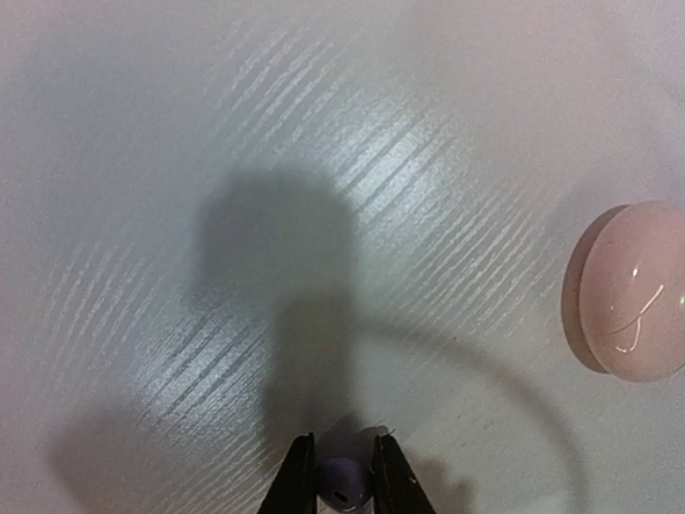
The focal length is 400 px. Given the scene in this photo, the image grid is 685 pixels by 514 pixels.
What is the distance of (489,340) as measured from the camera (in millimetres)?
96

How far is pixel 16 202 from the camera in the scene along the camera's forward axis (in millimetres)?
88

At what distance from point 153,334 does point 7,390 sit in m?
0.067

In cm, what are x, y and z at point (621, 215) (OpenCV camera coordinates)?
(7.3, -1.0, 8.5)

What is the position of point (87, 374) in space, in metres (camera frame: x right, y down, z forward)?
(-0.073, 0.034, 0.093)

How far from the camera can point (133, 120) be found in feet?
0.287

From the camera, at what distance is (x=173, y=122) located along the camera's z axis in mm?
88

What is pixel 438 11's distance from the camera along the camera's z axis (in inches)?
3.41

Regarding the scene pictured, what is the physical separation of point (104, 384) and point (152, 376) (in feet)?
0.055

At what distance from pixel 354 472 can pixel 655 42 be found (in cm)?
15.9

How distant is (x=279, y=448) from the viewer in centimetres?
9.7

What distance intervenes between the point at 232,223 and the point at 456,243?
54 millimetres

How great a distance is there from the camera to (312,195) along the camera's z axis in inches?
3.57

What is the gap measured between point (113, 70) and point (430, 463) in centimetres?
13.9

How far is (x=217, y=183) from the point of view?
9.0 centimetres

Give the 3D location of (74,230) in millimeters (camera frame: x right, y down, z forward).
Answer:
(-72, -7, 90)

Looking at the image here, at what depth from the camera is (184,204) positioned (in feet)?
0.295

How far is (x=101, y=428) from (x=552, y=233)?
0.139 metres
